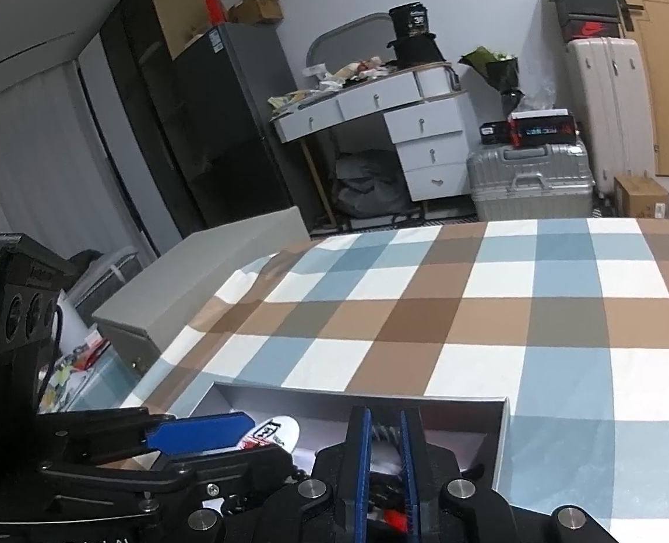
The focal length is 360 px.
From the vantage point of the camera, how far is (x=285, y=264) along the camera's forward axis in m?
0.531

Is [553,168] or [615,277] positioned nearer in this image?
[615,277]

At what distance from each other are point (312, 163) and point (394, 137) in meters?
0.574

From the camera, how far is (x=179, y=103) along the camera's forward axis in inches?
79.30

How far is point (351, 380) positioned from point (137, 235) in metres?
3.338

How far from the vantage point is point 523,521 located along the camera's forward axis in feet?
0.185

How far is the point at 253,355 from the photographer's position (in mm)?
354

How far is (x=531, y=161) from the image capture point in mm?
1103

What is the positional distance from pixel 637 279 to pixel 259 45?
223.6 cm

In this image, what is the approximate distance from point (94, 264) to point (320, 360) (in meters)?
2.037

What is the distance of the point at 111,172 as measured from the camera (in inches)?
106.50

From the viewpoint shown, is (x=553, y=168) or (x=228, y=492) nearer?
(x=228, y=492)

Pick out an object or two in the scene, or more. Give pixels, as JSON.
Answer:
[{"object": "badge", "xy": [273, 431]}]

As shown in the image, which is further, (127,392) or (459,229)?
(127,392)

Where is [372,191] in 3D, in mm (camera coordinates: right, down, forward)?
(195, -433, 1913)

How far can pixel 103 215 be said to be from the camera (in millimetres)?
2861

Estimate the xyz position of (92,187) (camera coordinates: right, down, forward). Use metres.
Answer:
(-2.276, -0.865, 2.758)

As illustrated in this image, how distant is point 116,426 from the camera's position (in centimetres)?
14.5
